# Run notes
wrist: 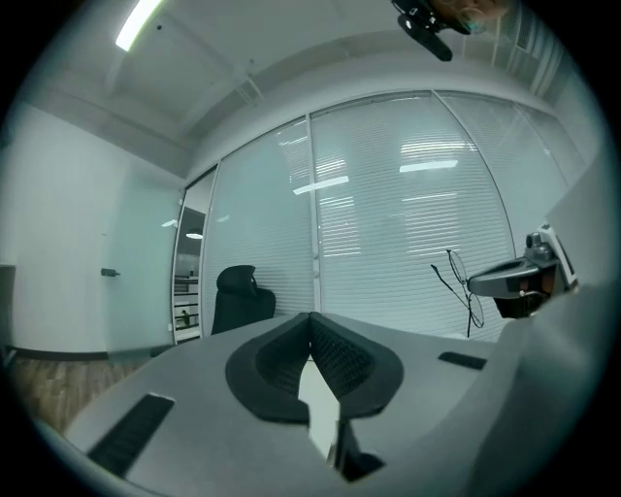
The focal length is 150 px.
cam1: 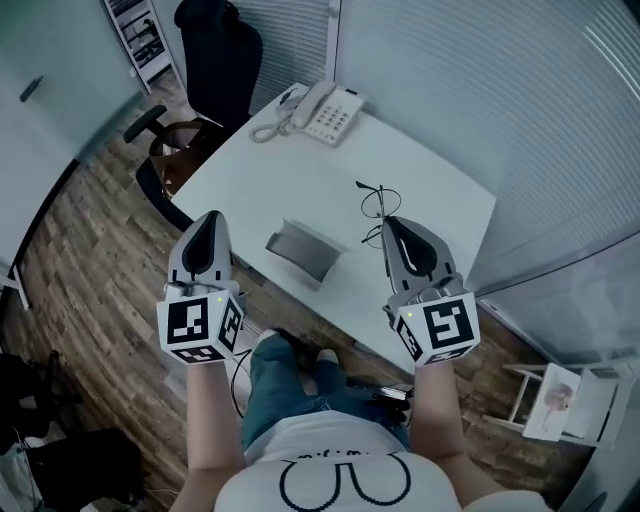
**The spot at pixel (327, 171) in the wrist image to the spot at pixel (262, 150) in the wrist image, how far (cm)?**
approx 73.3 centimetres

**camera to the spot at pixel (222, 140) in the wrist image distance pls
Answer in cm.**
Maybe 157.3 centimetres.

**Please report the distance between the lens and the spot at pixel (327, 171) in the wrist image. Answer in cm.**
86.8 centimetres, roughly.

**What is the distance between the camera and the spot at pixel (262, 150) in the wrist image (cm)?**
It's 116.2 centimetres away.

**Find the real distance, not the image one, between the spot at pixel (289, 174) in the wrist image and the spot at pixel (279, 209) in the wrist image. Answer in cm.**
Roughly 27.4 centimetres in a straight line.

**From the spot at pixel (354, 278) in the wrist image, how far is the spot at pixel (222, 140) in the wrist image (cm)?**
Looks like 232.3 centimetres.

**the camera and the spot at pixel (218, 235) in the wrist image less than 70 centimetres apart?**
no

